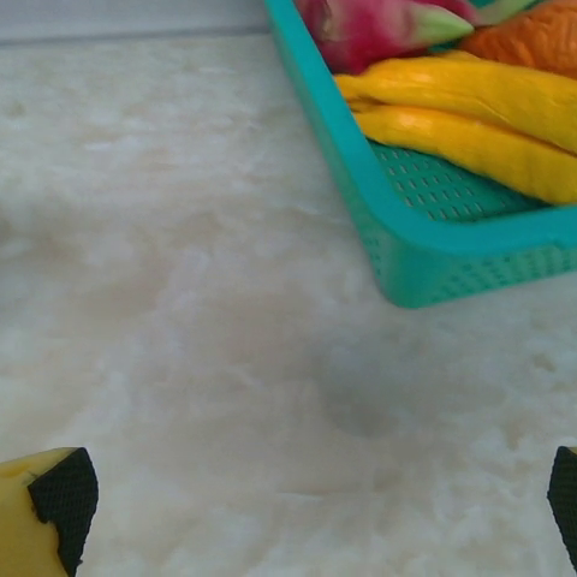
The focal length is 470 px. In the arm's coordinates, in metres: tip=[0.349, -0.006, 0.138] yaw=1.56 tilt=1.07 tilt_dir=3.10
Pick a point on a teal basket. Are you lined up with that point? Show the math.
Teal basket: at (446, 235)
Where the gripper would land, going straight down: (308, 554)
Offset right in the picture: about 0.044 m
Offset up in the picture: about 0.084 m
Picture right, in the arm's axes = (cos(yaw), sin(yaw)) = (cos(1.56), sin(1.56)) = (0.011, 1.000)
Picture up, in the arm's axes = (-sin(yaw), cos(yaw)) = (-1.000, 0.011)
Move = offset right * picture right + offset up * picture up = 0.044 * (0.011, 1.000) + 0.084 * (-1.000, 0.011) = (-0.084, 0.045) m
New position = tip + move = (0.349, -0.006) + (-0.084, 0.045) = (0.265, 0.039) m
Distance to move = sqrt((-0.084)^2 + 0.045^2) = 0.095 m
Lined up (within 0.02 m)? 0.095 >= 0.02, so no
